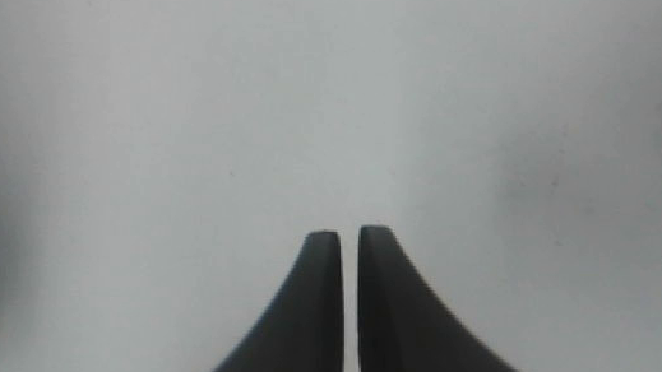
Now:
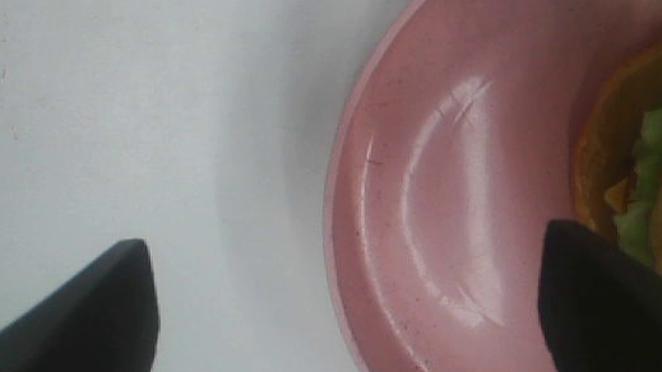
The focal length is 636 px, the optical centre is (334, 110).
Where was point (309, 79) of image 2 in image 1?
out of view
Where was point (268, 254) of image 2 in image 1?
out of view
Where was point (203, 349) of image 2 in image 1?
out of view
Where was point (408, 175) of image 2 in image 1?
out of view
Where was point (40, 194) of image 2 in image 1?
[565, 325]
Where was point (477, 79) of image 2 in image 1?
out of view
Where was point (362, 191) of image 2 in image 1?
out of view
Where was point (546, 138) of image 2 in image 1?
out of view
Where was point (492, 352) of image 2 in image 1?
out of view
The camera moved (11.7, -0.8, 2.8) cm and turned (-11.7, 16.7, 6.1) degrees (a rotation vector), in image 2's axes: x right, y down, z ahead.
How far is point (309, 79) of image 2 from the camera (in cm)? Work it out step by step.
Match in image 1: out of view, so can't triangulate
Estimated depth ≈ 22.2 cm
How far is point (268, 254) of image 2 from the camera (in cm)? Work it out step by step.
Match in image 1: out of view, so can't triangulate
Estimated depth ≈ 23.0 cm
